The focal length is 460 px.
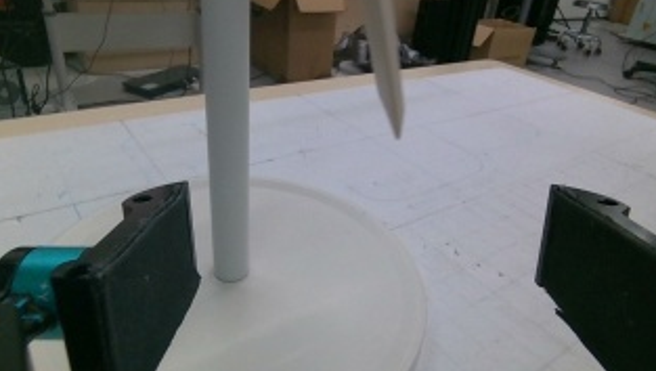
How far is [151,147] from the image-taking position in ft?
1.28

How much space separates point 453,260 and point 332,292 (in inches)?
3.70

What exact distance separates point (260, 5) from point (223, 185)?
241.9 cm

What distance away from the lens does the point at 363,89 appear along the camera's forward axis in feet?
1.91

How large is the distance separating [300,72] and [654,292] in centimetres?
253.5

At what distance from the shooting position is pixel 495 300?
26.5 cm

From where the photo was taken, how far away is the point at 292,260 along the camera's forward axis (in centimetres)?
26.2

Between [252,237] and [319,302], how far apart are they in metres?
0.07

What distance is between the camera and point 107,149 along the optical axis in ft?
1.25

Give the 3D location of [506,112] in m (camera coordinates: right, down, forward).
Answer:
(0.215, -0.089, 0.552)

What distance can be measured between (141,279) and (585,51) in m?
4.69

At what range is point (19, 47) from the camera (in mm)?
2398

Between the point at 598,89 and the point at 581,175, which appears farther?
the point at 598,89

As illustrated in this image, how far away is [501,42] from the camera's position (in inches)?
103.99

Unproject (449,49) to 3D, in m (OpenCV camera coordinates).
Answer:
(0.441, -0.494, 1.654)

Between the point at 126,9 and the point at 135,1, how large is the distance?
0.498ft

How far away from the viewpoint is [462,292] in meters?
0.27

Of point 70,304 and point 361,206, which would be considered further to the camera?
point 361,206

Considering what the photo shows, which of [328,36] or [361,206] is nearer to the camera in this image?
[361,206]

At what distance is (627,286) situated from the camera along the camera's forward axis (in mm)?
75

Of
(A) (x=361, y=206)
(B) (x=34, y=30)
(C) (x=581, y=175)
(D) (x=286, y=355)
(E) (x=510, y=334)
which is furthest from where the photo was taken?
(B) (x=34, y=30)

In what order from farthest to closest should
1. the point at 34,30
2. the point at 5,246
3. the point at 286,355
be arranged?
the point at 34,30
the point at 5,246
the point at 286,355

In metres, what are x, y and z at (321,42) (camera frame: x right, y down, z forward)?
(-0.035, -0.777, 2.483)
